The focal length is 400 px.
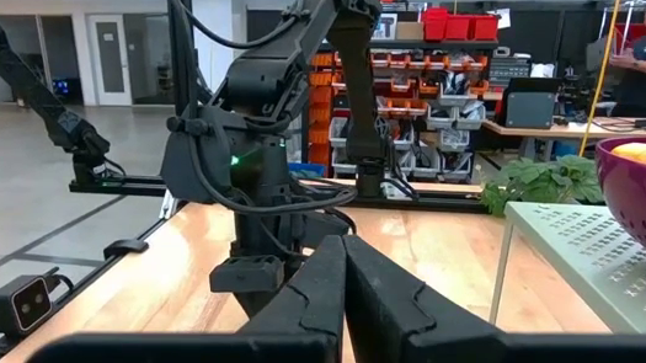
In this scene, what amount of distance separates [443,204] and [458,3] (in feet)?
14.669

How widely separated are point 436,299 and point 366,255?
24 millimetres

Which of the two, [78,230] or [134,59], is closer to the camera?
[78,230]

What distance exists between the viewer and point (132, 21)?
450.7 centimetres

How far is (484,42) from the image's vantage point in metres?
2.222

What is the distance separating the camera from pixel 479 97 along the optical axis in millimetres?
2341

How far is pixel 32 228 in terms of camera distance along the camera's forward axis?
7.993ft

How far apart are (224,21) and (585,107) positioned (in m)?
3.763

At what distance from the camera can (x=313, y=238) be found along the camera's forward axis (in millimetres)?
383

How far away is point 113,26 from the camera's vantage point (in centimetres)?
449.9

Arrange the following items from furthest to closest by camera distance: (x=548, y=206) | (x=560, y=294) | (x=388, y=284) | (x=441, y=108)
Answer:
1. (x=441, y=108)
2. (x=560, y=294)
3. (x=548, y=206)
4. (x=388, y=284)

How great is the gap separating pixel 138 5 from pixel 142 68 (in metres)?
0.700

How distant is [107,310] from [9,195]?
133.88 inches

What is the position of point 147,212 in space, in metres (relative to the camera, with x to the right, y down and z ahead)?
(-1.280, 0.224, 2.821)

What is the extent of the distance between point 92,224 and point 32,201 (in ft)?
2.503

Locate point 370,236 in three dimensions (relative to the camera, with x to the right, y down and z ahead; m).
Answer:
(0.077, 0.091, 0.658)

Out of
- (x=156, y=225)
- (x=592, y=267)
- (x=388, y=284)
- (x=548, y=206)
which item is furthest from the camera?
(x=156, y=225)

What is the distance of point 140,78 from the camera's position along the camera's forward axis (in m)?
4.654

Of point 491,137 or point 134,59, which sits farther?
point 134,59

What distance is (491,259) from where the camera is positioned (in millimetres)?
599

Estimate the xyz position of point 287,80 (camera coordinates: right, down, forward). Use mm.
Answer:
(-34, -93, 368)

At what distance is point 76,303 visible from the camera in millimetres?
448
